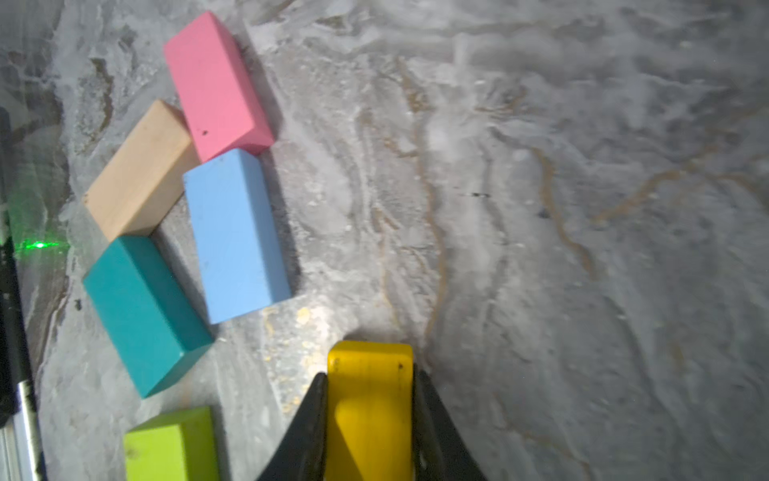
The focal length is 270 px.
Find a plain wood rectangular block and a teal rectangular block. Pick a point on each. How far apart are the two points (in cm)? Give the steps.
Plain wood rectangular block: pixel (139, 171), depth ≈ 11.6 cm
Teal rectangular block: pixel (142, 312), depth ≈ 10.8 cm
Gap in the image plane ≈ 5.5 cm
Depth gap = 11.6 − 10.8 = 0.8 cm
Distance = √(gap in the image plane² + depth gap²) = √(5.5² + 0.8²) = 5.6 cm
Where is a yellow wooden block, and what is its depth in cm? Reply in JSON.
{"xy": [368, 424], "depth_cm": 7.7}
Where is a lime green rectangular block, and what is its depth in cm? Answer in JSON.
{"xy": [171, 445], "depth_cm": 9.9}
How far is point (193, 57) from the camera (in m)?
0.113
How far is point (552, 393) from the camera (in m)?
0.086
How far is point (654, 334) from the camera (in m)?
0.082
